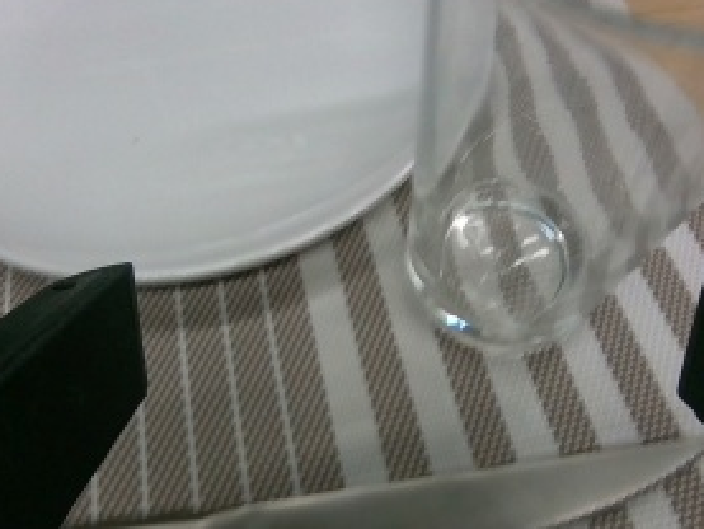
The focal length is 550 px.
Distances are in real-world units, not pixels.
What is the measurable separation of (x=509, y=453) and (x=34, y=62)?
0.21 m

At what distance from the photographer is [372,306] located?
16.6 cm

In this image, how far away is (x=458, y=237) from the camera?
173 mm

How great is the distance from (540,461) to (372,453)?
0.04 meters

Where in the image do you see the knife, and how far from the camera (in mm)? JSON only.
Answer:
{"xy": [369, 525], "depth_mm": 133}

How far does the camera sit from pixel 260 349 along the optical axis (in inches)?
6.34

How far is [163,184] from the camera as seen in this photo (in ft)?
0.58

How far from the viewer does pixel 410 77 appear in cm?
19.5

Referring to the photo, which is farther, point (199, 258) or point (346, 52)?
point (346, 52)

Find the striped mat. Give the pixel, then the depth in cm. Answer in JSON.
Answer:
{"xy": [331, 372], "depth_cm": 15.7}

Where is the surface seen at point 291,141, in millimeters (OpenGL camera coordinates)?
(-20, 41, -185)

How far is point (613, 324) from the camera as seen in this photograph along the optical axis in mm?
161

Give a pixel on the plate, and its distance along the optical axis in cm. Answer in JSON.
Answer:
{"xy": [128, 118], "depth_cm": 19.1}

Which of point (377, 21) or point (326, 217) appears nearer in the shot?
point (326, 217)

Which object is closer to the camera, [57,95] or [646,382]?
[646,382]

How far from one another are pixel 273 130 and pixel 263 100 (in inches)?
0.59

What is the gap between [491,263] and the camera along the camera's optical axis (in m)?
0.17

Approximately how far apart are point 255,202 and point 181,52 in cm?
7.7

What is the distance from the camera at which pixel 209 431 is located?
150mm

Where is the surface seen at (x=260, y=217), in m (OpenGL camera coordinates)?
(-0.027, 0.014, -0.166)
